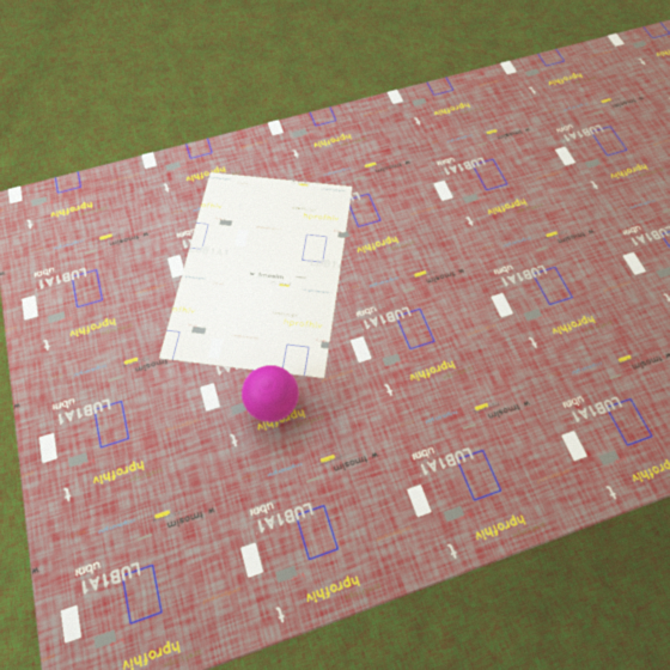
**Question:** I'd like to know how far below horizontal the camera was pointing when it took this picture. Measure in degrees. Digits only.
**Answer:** 66

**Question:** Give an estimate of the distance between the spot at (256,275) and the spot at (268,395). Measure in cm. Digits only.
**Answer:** 20

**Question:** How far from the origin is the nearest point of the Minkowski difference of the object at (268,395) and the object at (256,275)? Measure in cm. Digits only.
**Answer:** 2

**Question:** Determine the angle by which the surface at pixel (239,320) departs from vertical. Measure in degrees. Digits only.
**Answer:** 90

